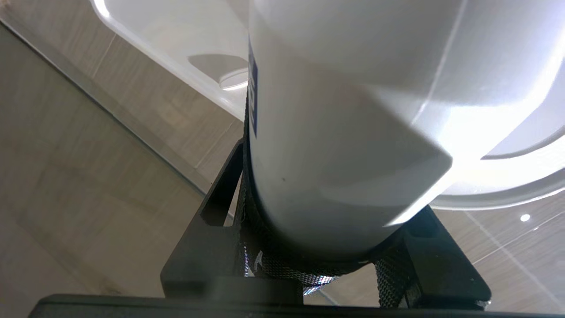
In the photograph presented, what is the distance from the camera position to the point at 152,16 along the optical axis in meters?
0.26

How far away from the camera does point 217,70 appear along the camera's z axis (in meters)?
0.27

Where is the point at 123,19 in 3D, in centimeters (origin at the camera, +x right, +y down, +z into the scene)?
(-14.8, -12.7, 25.9)

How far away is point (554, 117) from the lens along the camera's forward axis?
0.25 m

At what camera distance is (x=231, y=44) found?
262mm

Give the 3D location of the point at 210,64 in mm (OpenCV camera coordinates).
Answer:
(-70, -89, 272)

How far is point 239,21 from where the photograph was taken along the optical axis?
25.4cm

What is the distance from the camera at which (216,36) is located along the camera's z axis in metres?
0.26

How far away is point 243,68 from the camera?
269 mm

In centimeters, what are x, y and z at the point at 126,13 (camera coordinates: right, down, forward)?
(-14.4, -13.2, 25.8)

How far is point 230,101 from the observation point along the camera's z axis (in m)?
0.27

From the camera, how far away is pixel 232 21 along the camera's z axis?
25.5 centimetres
